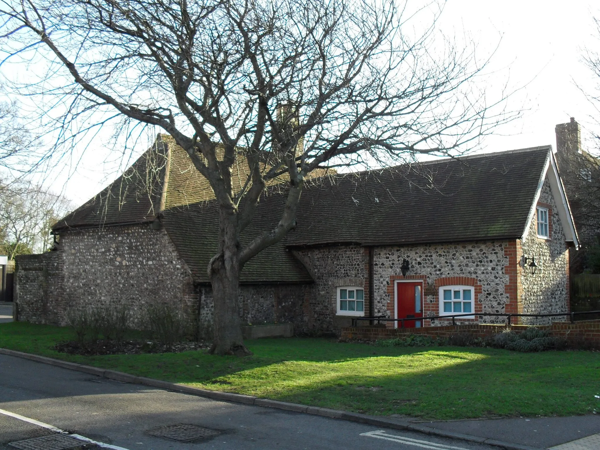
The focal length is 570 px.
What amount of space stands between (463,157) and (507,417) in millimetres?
16220

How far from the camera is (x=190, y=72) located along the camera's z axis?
39.5ft

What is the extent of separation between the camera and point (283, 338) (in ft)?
69.1

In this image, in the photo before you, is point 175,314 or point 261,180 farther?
point 175,314

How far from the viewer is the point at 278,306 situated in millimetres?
22266

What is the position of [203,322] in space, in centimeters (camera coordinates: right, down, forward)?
(-322, 327, 1916)

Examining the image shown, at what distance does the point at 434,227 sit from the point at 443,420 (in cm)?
1309

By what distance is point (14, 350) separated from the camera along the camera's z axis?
50.8 ft

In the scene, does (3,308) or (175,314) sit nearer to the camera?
(175,314)

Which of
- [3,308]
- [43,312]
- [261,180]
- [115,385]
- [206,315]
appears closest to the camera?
[115,385]

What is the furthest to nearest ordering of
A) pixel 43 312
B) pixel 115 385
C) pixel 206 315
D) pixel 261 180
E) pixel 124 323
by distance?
pixel 43 312
pixel 206 315
pixel 124 323
pixel 261 180
pixel 115 385

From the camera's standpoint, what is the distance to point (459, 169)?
23094 mm

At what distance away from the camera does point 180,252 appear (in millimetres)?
19422

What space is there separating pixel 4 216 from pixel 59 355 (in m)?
22.9

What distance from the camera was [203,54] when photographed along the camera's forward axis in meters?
12.1

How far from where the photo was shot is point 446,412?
8.57 meters

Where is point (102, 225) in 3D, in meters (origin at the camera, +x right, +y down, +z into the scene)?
(-7.15, 0.03, 20.77)

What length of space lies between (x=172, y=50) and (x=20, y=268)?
17.0 m

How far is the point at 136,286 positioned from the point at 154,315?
171 inches

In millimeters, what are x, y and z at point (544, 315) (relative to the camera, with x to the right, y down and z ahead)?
(7154, 2657, 16797)

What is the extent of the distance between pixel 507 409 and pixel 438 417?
1.14m

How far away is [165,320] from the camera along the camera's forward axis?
1619cm
